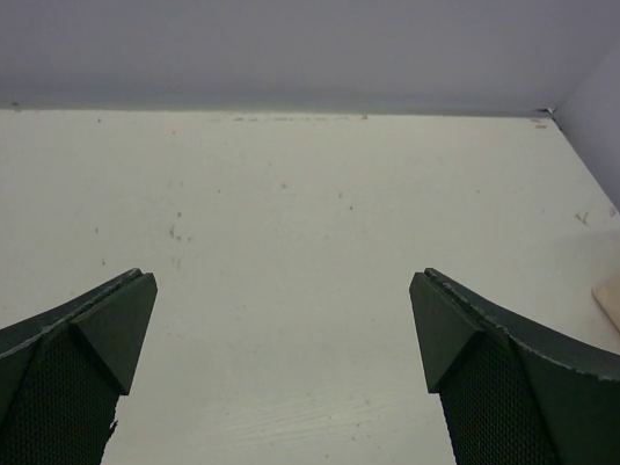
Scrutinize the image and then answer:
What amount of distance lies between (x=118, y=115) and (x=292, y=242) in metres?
0.343

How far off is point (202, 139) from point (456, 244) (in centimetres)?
42.9

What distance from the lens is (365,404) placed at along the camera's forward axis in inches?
21.05

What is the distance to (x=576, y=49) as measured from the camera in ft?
2.873

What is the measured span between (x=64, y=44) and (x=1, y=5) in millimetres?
84

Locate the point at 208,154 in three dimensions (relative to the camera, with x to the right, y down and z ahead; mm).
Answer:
(-157, -120, 691)

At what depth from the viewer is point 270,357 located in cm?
53.9

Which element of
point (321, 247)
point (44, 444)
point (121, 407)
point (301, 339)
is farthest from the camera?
point (321, 247)

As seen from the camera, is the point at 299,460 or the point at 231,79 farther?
the point at 231,79

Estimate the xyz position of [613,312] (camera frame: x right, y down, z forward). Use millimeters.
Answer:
(465, 122, 696)

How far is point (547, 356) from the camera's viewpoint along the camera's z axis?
0.245 feet

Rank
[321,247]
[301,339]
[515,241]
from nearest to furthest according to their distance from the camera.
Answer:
[301,339], [321,247], [515,241]

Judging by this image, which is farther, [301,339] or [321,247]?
[321,247]

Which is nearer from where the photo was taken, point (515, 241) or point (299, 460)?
point (299, 460)

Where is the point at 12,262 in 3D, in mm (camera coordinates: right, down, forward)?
(-356, 36, 529)

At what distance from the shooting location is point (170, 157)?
0.672m

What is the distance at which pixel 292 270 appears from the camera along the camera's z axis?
61.2 centimetres

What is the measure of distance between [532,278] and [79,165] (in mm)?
695

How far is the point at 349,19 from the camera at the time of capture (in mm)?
708

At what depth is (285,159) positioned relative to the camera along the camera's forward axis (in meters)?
0.722

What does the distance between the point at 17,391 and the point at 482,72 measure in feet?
3.101

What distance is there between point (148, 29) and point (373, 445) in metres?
0.633

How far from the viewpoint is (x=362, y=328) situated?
588 millimetres
